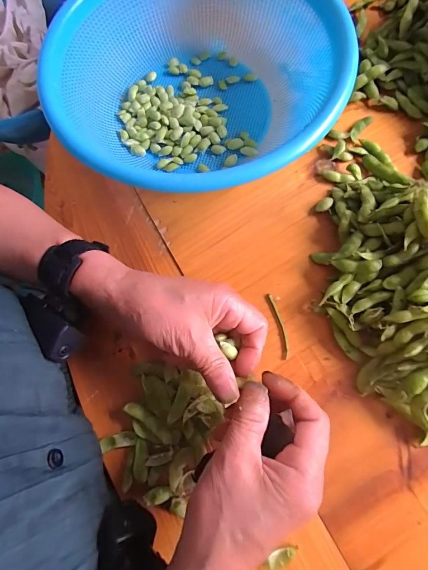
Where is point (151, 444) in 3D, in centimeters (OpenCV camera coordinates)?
(-5.5, 13.3, 30.1)

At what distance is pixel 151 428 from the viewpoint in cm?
29.6

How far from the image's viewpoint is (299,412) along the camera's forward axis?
23.9 centimetres

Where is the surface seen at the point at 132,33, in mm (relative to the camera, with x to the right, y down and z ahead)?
(-94, -294, 355)

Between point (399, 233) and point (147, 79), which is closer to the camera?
point (399, 233)

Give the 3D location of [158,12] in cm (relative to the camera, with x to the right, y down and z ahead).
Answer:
(-6.5, -31.8, 35.4)

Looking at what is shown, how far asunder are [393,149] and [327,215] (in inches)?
4.33

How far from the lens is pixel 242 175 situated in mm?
259

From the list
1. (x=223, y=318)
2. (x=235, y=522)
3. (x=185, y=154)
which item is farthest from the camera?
(x=185, y=154)

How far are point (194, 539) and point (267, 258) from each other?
0.736ft

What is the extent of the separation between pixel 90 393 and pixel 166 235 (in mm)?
168

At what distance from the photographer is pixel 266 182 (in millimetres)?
354

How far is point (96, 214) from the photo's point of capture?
0.355 m

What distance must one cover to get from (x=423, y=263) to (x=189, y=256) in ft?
0.678

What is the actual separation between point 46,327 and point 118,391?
0.295ft

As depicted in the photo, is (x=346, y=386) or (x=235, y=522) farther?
(x=346, y=386)

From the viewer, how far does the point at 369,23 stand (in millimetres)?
387

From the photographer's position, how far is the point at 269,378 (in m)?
0.249

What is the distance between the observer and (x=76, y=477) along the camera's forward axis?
0.841 feet

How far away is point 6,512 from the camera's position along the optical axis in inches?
8.10

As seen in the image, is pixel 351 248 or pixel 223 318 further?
pixel 351 248

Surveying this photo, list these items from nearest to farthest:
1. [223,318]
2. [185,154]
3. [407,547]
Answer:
1. [223,318]
2. [407,547]
3. [185,154]

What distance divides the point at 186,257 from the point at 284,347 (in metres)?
0.127
